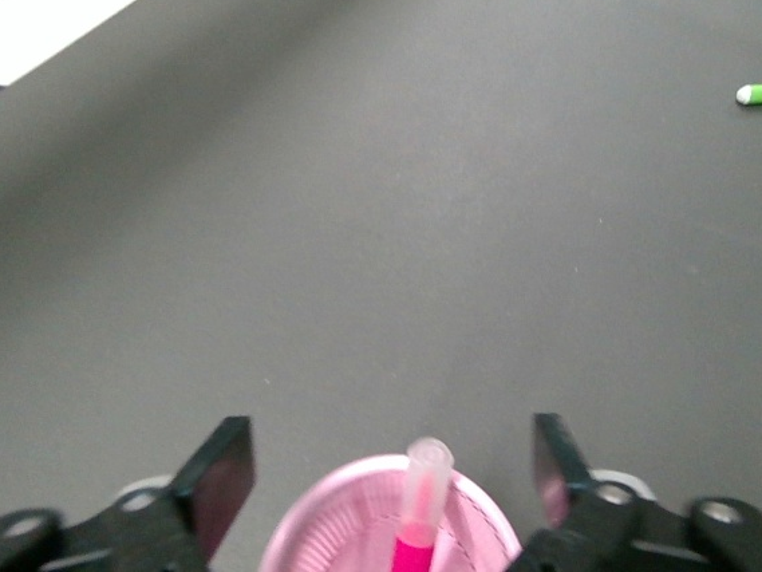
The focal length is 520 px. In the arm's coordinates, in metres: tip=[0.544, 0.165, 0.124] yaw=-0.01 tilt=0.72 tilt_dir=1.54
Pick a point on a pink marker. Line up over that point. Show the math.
Pink marker: pixel (423, 503)
Where the gripper would land: (398, 477)
Error right in the picture ≈ 0.009 m
Error up in the picture ≈ -0.008 m
Picture right, in the arm's axes = (cos(yaw), sin(yaw)) = (cos(-0.01), sin(-0.01)) = (1.000, -0.010)
Picture up, in the arm's axes = (-sin(yaw), cos(yaw)) = (0.010, 1.000)
Move = error right × picture right + error up × picture up = 0.009 × (1.000, -0.010) + (-0.008) × (0.010, 1.000) = (0.009, -0.008) m
New position = tip + move = (0.544, 0.165) + (0.009, -0.008) = (0.553, 0.157) m
Distance to move = √(0.009² + (-0.008)²) = 0.012 m
Already lined up (within 0.02 m)? 0.012 < 0.02, so yes
